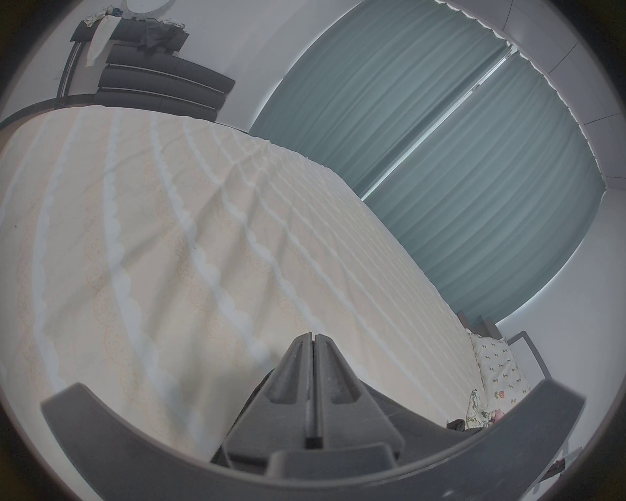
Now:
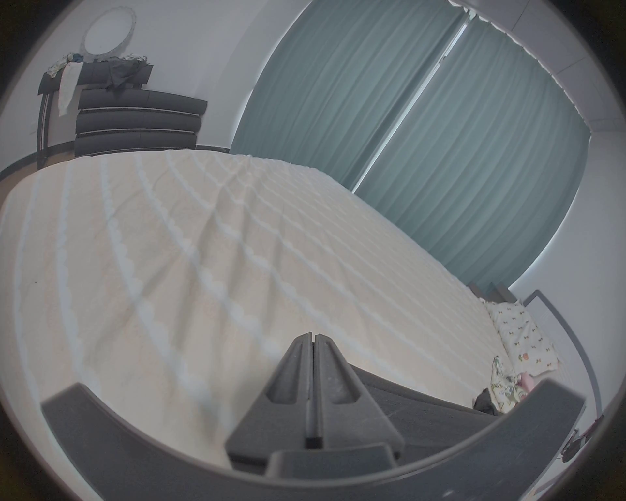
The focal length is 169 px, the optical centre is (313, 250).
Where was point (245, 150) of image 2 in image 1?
[263, 136]
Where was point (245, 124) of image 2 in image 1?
[268, 112]
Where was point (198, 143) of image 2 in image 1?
[217, 120]
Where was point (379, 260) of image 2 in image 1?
[380, 273]
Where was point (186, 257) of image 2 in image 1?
[180, 230]
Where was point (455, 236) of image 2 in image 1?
[454, 264]
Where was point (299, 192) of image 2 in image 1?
[311, 188]
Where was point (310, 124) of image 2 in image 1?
[333, 124]
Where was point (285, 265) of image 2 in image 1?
[288, 260]
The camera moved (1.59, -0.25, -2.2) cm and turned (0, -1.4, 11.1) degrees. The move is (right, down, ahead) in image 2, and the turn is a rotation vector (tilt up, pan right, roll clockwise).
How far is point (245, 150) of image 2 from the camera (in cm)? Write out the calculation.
Same point in image 1: (263, 136)
Lens distortion: too large to triangulate
Depth by eye ≈ 170.2 cm
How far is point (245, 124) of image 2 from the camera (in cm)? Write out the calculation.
Same point in image 1: (268, 112)
Lens distortion: too large to triangulate
Depth by eye ≈ 156.9 cm
